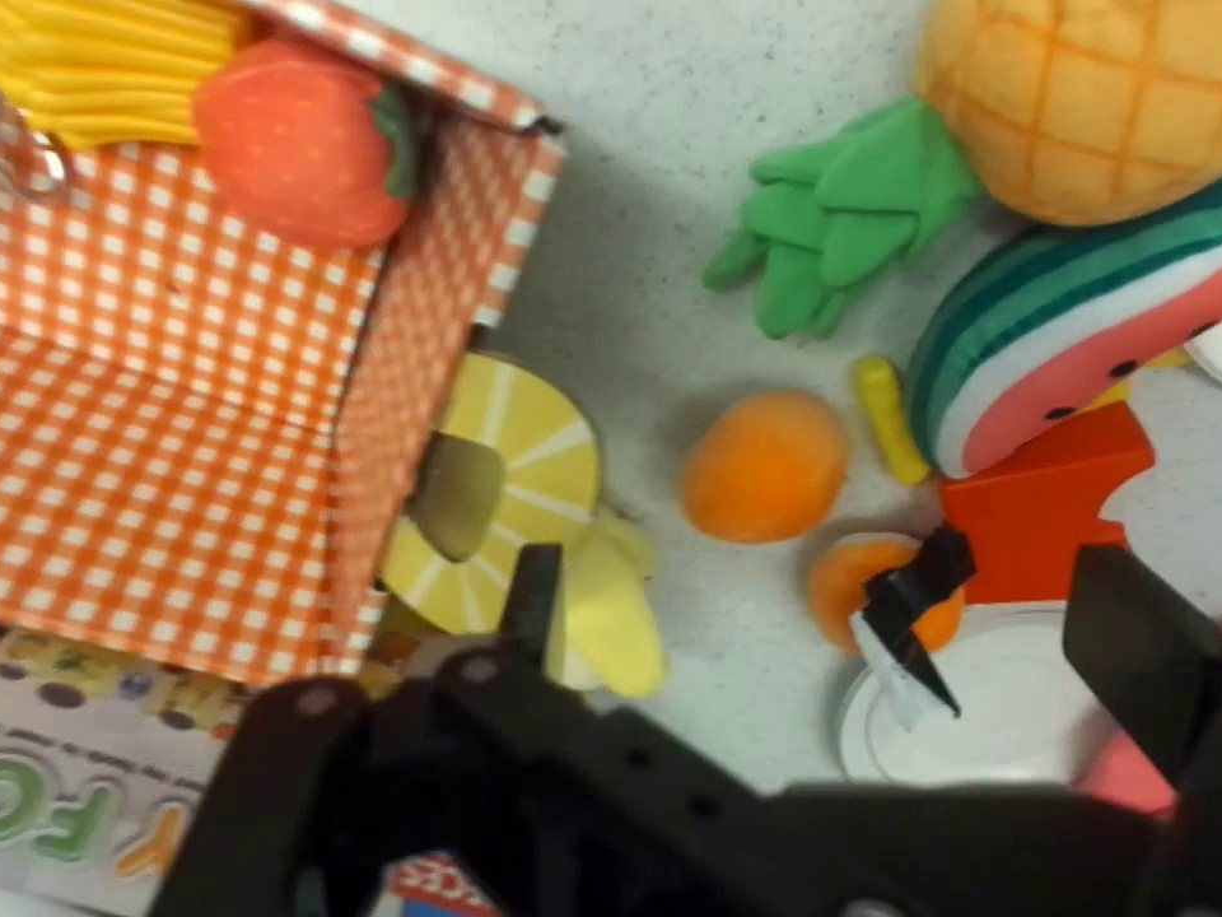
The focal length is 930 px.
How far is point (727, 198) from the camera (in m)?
0.292
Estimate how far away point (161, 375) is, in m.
0.312
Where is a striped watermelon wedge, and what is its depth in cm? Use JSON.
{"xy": [1078, 301], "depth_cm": 25.5}
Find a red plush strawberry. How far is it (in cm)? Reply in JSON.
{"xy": [303, 125], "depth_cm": 21.8}
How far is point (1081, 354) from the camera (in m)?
0.263
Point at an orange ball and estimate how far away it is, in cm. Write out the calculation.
Pixel: (768, 462)
Edges: (685, 467), (847, 467)
Size in the image = 847 − 685 = 162 px
True size ≈ 5.3 cm
Distance from the camera = focal length × true size ÷ size in the image = 930 × 5.3 ÷ 162 = 30.4 cm
